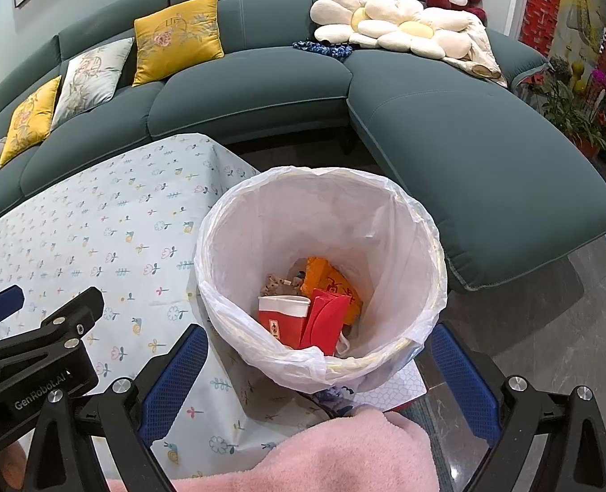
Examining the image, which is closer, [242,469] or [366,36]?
[242,469]

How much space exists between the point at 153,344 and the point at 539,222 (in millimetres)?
651

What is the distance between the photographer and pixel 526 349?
0.592 metres

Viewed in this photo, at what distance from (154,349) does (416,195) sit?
1.720ft

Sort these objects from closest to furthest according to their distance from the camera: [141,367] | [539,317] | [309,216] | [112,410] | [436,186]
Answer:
1. [112,410]
2. [141,367]
3. [309,216]
4. [436,186]
5. [539,317]

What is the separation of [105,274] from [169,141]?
11.79 inches

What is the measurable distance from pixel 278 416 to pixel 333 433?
0.332ft

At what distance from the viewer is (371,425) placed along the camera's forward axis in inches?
7.01

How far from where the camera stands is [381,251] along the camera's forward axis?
14.83 inches

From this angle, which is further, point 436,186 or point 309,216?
point 436,186

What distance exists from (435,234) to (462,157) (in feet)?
1.074

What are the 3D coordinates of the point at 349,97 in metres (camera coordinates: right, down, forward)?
(0.147, -0.487, 0.804)

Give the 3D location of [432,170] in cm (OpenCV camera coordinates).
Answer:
(25.6, -15.3, 49.5)

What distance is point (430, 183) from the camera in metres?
0.492

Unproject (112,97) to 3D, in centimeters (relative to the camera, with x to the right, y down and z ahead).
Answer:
(-81.2, -62.0, 83.4)

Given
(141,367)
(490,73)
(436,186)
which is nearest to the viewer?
(141,367)

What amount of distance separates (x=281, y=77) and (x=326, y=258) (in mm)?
671

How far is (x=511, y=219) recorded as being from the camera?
1.332ft

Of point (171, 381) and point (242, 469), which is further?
point (242, 469)

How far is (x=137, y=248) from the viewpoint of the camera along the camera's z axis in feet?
1.035

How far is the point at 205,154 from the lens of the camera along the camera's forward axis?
0.429 meters

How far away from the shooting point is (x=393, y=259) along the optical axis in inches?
14.01

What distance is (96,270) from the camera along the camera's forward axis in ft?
0.980
